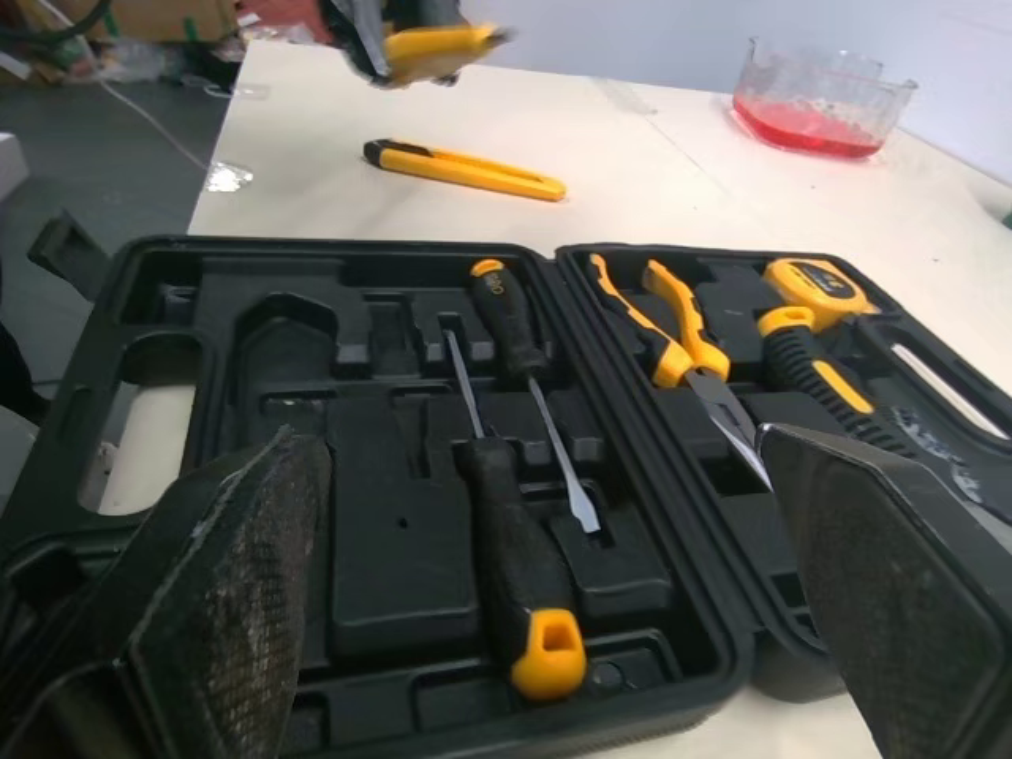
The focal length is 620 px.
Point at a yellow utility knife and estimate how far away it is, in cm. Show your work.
Pixel: (460, 169)
Edges: (363, 150), (565, 190)
Size in the image = √((565 − 363)² + (190 − 150)²) = 206 px
Real size ≈ 14.5 cm
Distance from the camera = focal length × real size / size in the image = 620 × 14.5 / 206 = 43.6 cm
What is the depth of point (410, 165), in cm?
43.3
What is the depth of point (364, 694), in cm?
15.7
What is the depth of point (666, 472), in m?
0.212
